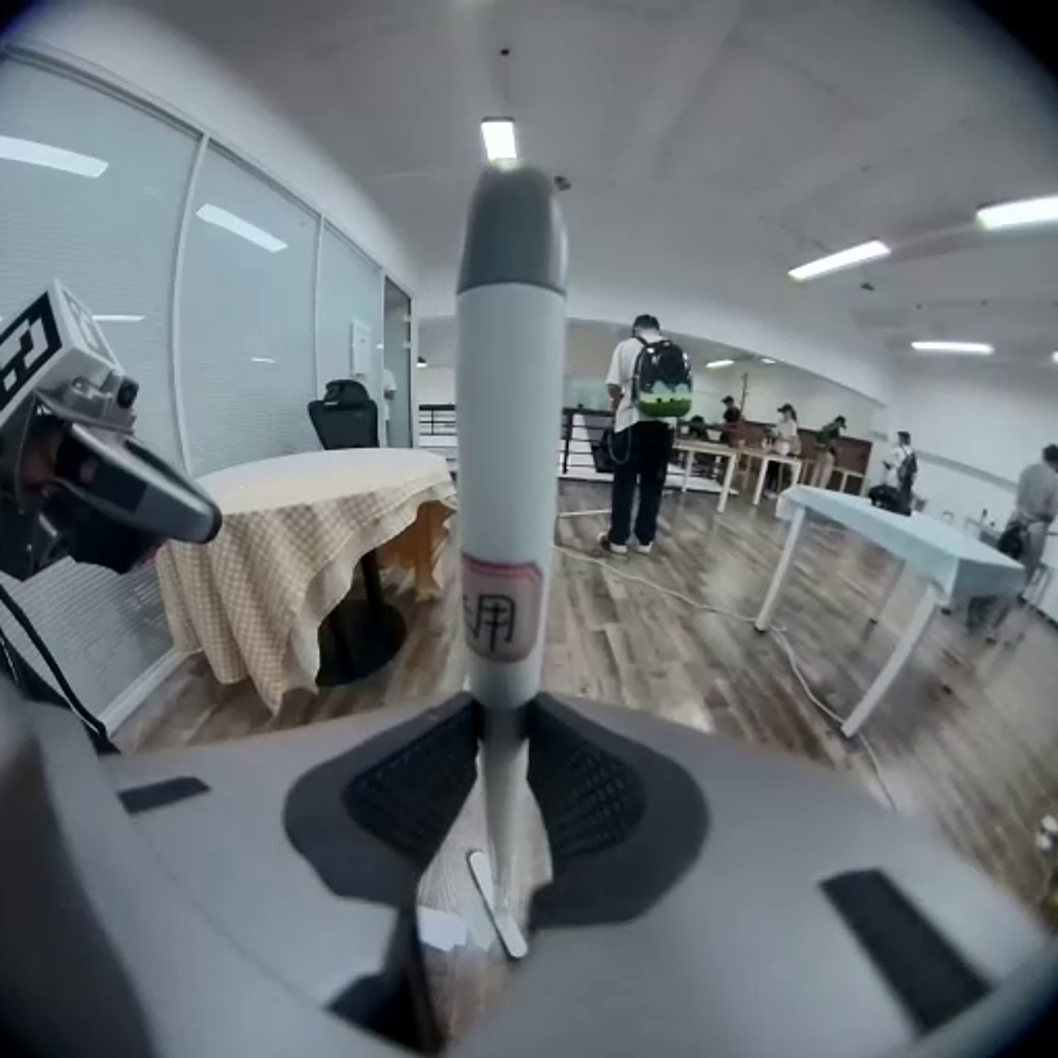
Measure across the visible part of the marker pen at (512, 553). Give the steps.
Actual span ≈ 2.5 cm
Edges: (459, 551), (550, 555)
Span in pixels = √((550 − 459)² + (555 − 551)²) = 91 px
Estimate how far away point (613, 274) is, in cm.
308.6
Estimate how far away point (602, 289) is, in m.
3.19
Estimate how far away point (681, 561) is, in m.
2.09
